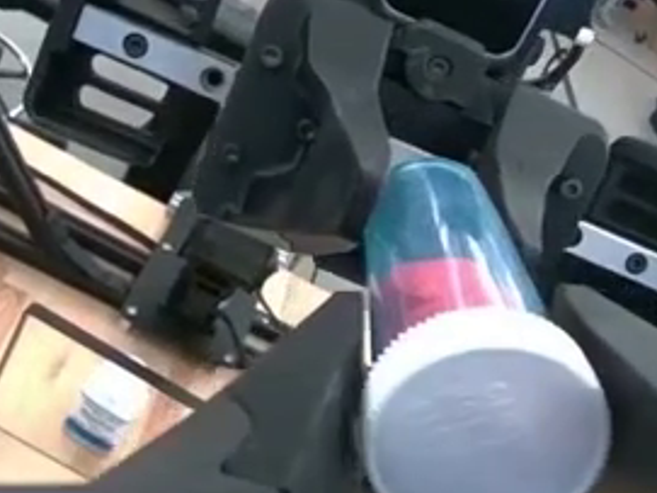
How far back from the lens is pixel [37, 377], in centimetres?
72.5 centimetres.
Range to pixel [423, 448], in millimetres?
86 millimetres.
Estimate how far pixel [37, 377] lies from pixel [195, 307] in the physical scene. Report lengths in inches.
6.7 inches.
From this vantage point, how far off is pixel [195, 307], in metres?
0.831 metres.
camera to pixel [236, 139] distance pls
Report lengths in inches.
7.7 inches.
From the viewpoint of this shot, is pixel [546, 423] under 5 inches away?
Yes.
